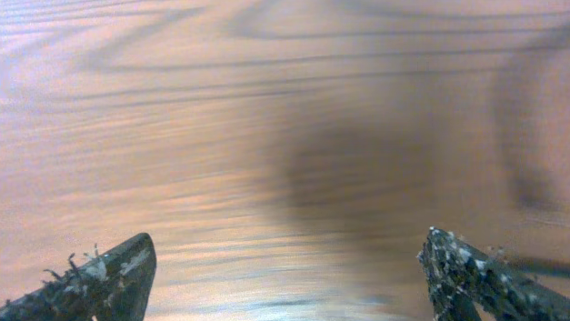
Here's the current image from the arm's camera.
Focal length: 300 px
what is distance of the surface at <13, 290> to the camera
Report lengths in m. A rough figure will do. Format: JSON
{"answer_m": 0.21}
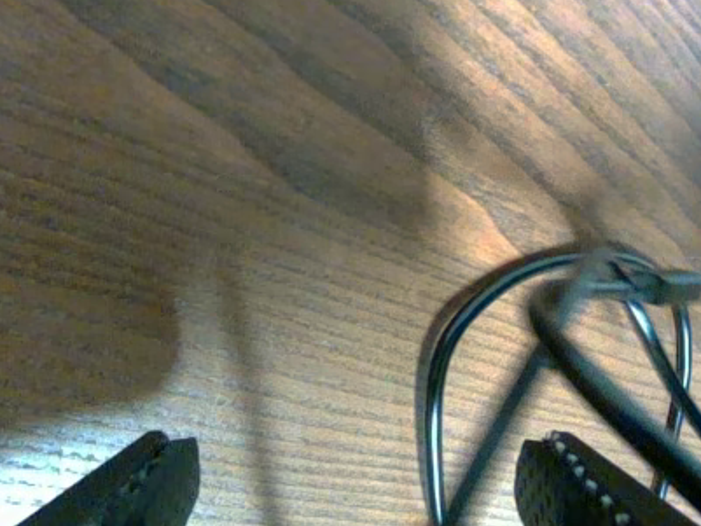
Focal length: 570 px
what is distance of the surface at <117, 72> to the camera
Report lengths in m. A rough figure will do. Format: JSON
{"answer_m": 0.10}
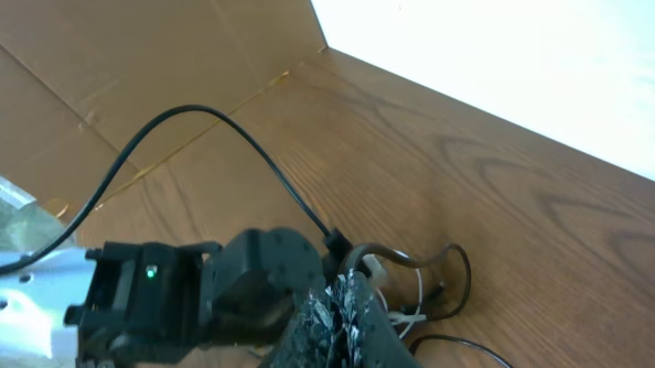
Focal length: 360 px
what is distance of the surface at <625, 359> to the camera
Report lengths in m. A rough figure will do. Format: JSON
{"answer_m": 0.36}
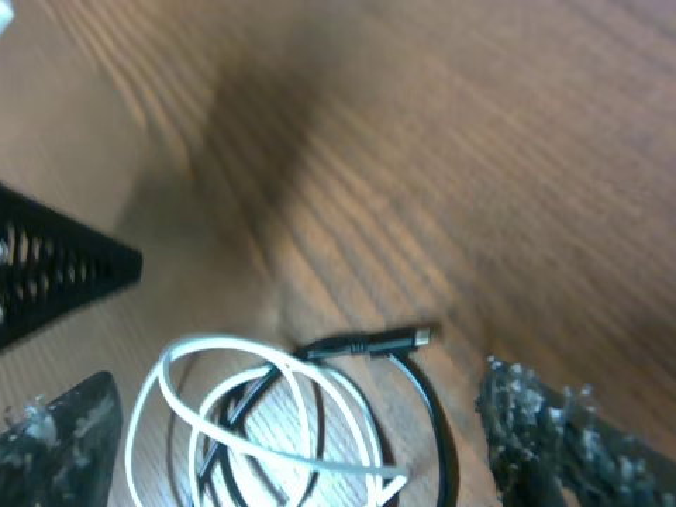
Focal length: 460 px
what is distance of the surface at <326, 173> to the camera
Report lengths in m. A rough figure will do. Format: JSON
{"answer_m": 0.24}
